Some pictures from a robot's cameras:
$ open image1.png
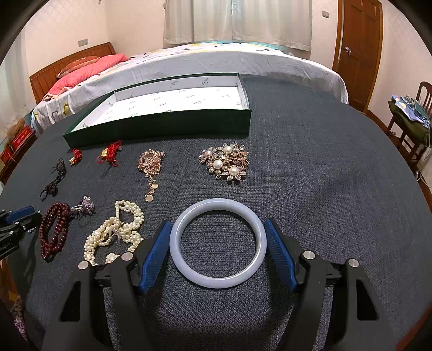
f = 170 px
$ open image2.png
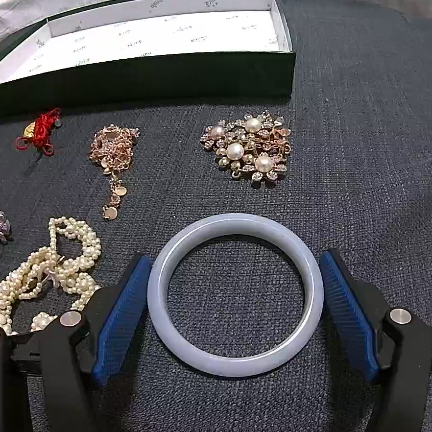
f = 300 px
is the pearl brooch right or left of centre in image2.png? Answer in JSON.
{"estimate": "left"}
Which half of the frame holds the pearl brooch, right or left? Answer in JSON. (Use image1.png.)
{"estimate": "left"}
